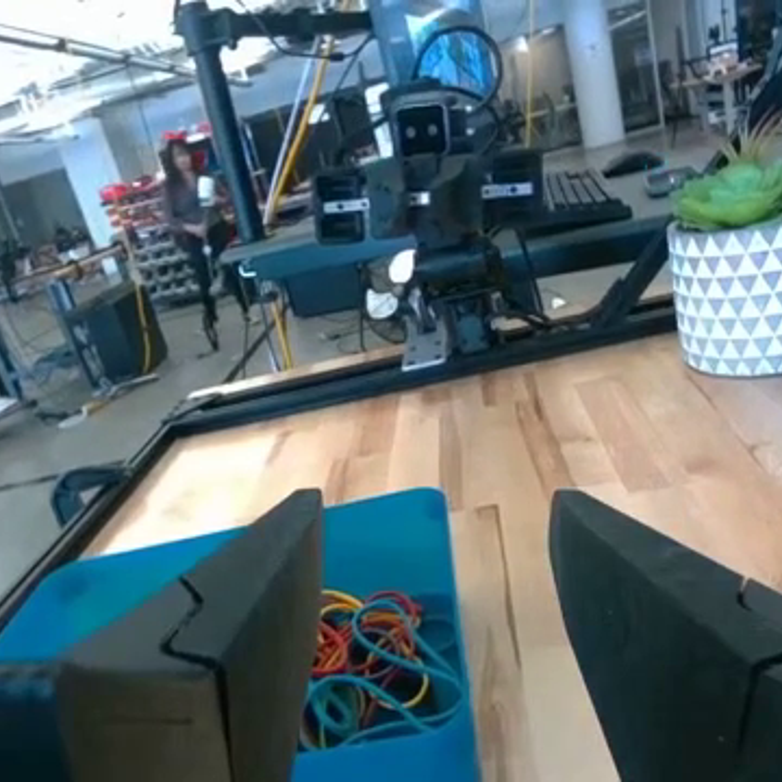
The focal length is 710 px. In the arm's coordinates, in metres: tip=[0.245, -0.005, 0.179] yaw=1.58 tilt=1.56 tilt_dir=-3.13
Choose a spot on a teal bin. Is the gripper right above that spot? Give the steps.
Teal bin: at (385, 539)
Going straight down, the gripper lands: below the picture
Offset right in the picture ≈ -0.049 m
Offset up in the picture ≈ 0.271 m
Picture right, in the arm's axes = (cos(yaw), sin(yaw)) = (cos(1.58), sin(1.58)) = (-0.009, 1.000)
Picture up, in the arm's axes = (-sin(yaw), cos(yaw)) = (-1.000, -0.009)
Move = offset right × picture right + offset up × picture up = -0.049 × (-0.009, 1.000) + 0.271 × (-1.000, -0.009) = (-0.271, -0.051) m
Target = tip + move = (0.245, -0.005) + (-0.271, -0.051) = (-0.026, -0.056) m
Distance to move = √((-0.271)² + (-0.051)²) = 0.276 m
Lined up (within 0.02 m)? 0.276 ≥ 0.02, so no
